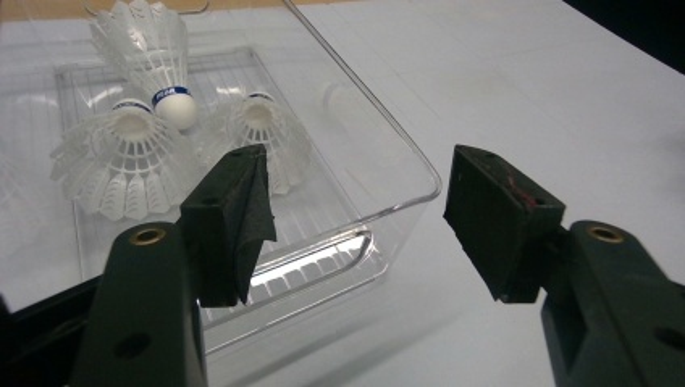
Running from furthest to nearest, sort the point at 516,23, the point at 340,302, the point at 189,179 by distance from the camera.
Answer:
1. the point at 516,23
2. the point at 189,179
3. the point at 340,302

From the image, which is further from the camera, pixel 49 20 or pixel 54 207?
pixel 49 20

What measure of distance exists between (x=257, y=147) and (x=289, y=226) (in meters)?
0.114

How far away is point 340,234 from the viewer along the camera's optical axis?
5.15 inches

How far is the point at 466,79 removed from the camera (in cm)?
36.4

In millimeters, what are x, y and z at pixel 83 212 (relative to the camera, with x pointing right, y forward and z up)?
(-148, 199, -10)

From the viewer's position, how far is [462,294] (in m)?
0.207

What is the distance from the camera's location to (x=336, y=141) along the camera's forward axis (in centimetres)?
27.1

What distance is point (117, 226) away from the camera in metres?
0.197

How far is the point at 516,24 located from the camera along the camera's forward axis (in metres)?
0.479

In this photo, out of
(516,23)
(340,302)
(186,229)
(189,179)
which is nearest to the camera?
(186,229)

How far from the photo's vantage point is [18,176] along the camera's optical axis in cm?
20.5

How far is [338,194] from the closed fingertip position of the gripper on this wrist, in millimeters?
131

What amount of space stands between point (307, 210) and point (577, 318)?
0.173 metres

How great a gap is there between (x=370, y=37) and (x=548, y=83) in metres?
0.206

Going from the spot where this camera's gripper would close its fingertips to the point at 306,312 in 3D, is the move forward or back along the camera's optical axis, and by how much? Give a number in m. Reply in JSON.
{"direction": "forward", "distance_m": 0.076}

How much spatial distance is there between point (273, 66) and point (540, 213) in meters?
0.290

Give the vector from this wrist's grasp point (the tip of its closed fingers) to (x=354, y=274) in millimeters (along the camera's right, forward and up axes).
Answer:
(2, 95, -52)

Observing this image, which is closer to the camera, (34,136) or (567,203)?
(34,136)

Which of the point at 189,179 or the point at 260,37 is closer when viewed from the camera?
the point at 189,179

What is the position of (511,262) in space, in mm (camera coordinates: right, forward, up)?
(40, 82, -16)

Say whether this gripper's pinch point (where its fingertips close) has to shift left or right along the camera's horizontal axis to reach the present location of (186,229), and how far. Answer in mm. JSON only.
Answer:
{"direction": "left", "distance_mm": 39}

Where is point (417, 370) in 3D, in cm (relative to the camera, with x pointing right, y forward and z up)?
(3.8, 17.5, -8.9)

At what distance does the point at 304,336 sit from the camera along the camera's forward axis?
0.176m

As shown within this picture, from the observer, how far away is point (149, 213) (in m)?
0.205

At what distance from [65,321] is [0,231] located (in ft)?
0.572

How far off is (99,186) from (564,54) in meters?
0.523
